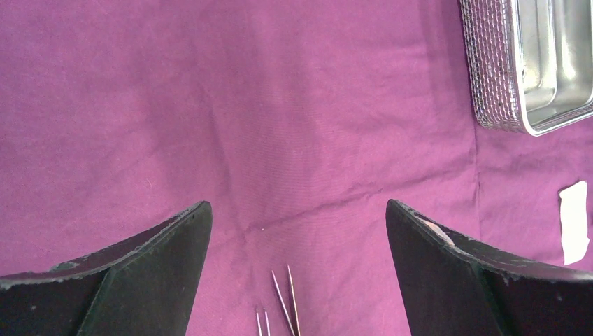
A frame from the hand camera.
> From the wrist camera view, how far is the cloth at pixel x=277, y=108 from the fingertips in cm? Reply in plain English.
The cloth is located 16.8cm from the end effector's fingertips.
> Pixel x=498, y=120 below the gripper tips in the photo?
No.
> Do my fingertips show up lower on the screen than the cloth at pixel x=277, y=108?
Yes.
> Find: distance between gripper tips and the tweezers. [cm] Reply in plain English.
Measured from the fingertips, the tweezers are 22.9cm away.
